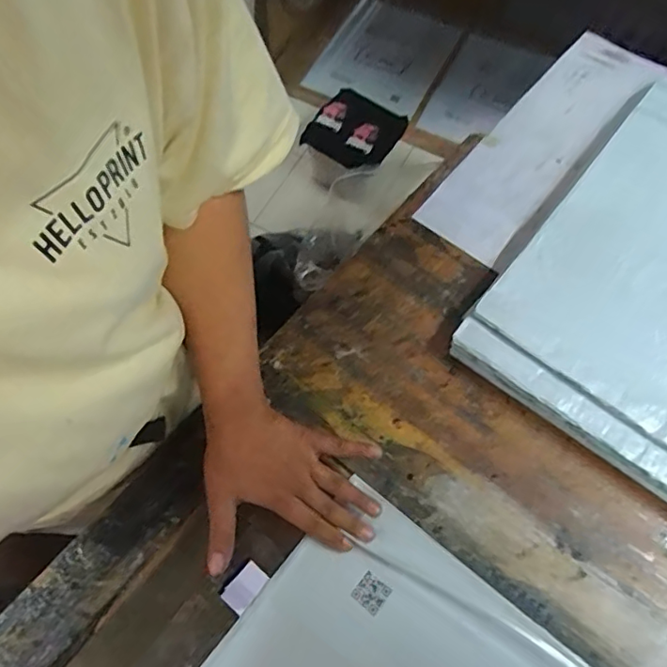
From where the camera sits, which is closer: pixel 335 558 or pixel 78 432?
pixel 78 432

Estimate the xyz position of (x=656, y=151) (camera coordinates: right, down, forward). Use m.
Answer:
(0.442, -0.249, 0.760)

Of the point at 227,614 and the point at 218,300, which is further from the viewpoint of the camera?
the point at 227,614

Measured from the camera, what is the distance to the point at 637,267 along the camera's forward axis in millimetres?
656

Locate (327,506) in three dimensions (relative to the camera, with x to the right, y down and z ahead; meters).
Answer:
(-0.006, 0.170, 0.545)

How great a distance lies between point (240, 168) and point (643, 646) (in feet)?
1.84

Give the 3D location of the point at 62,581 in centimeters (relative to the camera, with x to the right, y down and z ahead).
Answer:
(-26.4, 24.1, 54.1)

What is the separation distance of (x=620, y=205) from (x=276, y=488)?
55.4 centimetres

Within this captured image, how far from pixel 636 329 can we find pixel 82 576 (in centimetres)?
64.0

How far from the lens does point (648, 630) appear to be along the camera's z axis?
1.734 feet

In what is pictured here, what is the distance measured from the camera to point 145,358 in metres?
0.36

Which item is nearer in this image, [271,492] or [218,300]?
[218,300]

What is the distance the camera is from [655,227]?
69.5cm

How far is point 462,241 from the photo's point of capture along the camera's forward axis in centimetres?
71.7

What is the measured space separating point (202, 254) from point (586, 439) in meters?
0.43

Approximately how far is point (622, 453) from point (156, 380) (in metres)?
0.46

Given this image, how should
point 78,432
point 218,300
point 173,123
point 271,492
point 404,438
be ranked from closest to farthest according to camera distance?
point 173,123 < point 78,432 < point 218,300 < point 271,492 < point 404,438

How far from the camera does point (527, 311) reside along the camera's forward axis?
2.080 feet

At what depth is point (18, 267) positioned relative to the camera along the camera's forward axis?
235mm

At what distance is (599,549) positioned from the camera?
557 millimetres

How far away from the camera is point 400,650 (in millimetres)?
518

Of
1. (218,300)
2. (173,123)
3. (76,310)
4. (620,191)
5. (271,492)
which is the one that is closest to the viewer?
(76,310)

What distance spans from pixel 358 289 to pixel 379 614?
1.150ft
